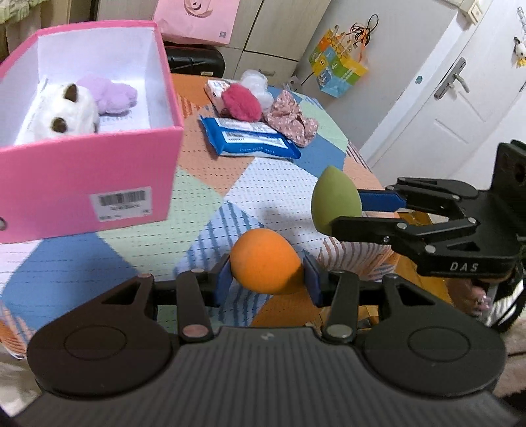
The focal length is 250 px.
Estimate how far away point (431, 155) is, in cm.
107.5
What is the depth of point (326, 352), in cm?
5.0
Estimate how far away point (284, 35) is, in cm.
102.9
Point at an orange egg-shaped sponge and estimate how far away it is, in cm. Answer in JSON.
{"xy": [265, 264], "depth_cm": 13.7}
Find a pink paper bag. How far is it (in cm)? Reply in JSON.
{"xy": [183, 21], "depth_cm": 68.3}
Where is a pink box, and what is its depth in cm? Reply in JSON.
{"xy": [110, 178], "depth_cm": 14.3}
